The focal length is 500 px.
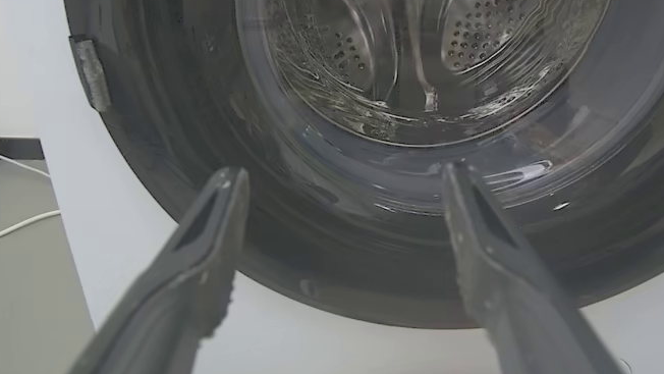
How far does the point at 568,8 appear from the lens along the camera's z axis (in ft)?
1.21

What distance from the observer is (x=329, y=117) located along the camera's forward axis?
0.41 m

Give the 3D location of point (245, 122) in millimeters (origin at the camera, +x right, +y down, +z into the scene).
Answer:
(-63, -46, 364)

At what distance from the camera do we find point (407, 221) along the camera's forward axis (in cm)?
40.9

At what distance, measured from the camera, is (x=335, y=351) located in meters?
0.52

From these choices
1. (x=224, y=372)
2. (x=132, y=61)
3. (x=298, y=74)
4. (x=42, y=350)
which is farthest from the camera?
(x=42, y=350)

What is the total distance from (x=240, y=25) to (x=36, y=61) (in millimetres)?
145

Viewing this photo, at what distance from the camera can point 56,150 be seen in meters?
0.39

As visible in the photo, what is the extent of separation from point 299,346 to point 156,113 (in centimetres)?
28.5

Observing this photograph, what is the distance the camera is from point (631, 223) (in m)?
0.38

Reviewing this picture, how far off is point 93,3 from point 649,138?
0.39 m

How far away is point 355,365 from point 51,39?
402 mm

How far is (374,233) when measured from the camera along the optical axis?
1.330ft

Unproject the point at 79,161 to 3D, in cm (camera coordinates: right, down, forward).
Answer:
(-19.4, -2.0, 39.2)

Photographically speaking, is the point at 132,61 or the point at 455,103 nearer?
the point at 132,61

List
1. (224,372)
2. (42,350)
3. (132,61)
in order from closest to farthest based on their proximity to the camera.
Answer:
(132,61), (224,372), (42,350)

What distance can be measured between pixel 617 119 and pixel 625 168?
0.04 meters

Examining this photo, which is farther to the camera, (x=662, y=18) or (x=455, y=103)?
(x=455, y=103)

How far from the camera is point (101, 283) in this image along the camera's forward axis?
0.47m

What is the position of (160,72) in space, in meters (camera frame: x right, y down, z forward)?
(-0.111, -0.074, 0.326)

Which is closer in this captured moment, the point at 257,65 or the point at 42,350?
the point at 257,65

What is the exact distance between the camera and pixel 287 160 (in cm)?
38.8

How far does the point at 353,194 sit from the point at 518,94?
0.16 meters
